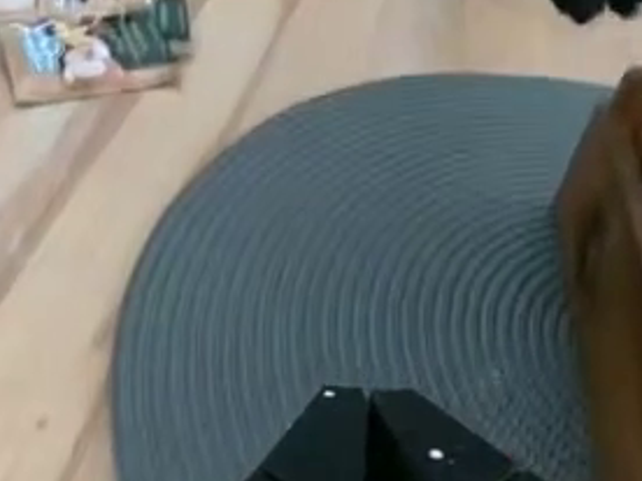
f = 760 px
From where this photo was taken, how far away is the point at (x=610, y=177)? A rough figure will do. The depth is 0.27m.
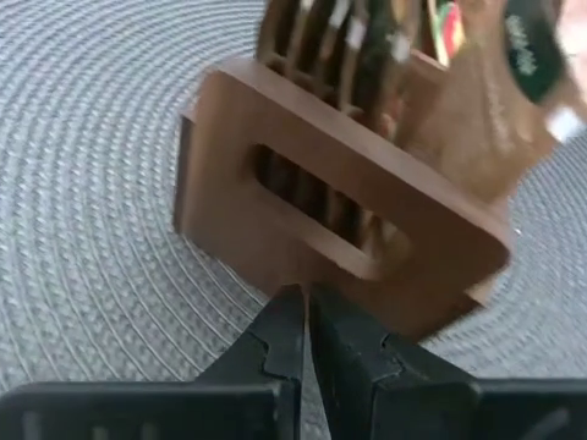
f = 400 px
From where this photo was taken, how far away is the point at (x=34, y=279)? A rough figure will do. The depth is 0.11m.
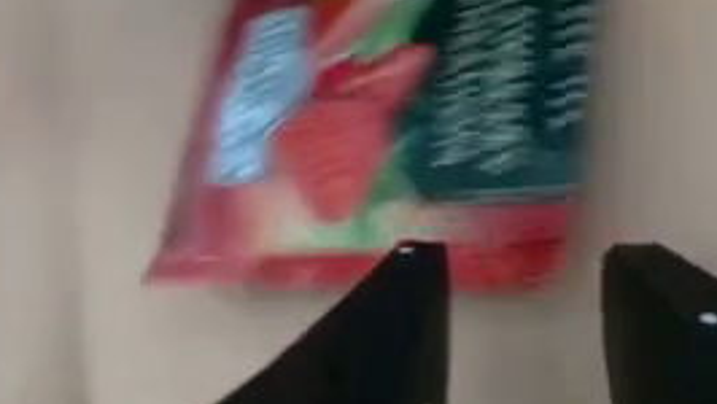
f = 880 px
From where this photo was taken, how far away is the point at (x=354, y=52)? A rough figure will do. The depth is 0.15m.
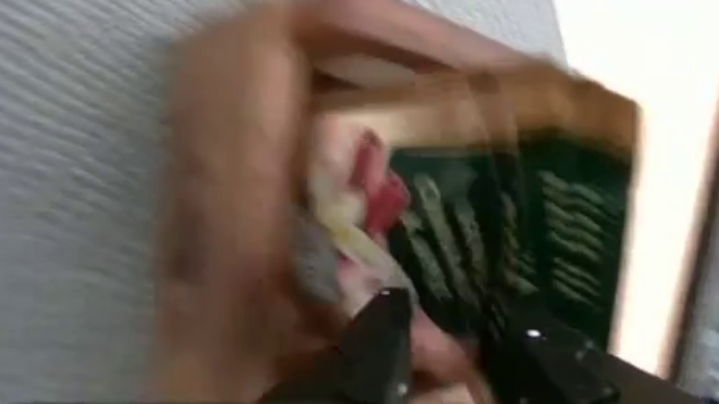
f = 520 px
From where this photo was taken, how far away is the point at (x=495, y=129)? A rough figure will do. The depth is 0.10m.
